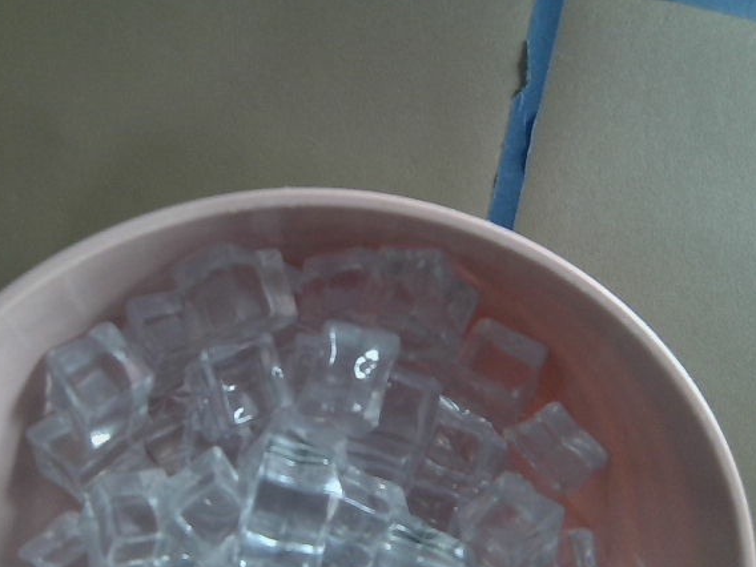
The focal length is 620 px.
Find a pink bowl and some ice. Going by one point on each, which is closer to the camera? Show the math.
Pink bowl: at (666, 509), depth ≈ 15.9 cm
Ice: at (562, 451), depth ≈ 18.2 cm
Compare the depths: 15.9 < 18.2
Answer: pink bowl
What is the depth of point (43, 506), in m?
0.187
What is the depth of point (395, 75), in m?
0.213
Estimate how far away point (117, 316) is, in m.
0.165
